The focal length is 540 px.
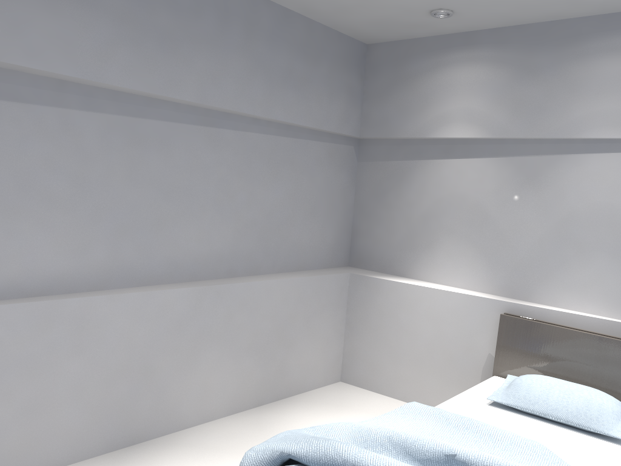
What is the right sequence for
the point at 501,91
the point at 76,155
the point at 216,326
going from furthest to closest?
the point at 501,91 > the point at 216,326 > the point at 76,155

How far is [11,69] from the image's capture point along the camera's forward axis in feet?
8.27

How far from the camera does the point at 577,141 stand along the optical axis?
3.45 m

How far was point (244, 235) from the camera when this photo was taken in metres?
3.73

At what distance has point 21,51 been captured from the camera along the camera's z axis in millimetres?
2399

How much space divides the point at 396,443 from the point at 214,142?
6.97ft

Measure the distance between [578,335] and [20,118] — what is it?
3299 mm

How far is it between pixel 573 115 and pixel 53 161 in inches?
121

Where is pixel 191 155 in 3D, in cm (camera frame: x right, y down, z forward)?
(-74, -48, 333)

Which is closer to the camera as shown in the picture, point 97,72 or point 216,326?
point 97,72

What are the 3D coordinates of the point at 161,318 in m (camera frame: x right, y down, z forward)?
(-0.87, 0.50, 3.14)

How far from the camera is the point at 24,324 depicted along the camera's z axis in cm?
261

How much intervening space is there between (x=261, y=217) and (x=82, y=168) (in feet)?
4.37

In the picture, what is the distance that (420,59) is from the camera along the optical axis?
408 centimetres

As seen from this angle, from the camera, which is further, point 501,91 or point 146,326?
point 501,91

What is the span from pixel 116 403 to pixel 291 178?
6.36 feet

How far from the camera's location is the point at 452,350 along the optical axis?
152 inches

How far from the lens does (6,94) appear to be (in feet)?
8.27

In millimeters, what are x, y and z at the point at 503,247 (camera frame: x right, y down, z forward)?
(1351, 100, 3772)

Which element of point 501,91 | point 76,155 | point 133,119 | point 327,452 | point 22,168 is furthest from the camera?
point 501,91

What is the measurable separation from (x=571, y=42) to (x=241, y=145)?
7.28 ft

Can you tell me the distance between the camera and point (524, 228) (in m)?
3.67

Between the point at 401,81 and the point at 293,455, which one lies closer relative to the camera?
the point at 293,455
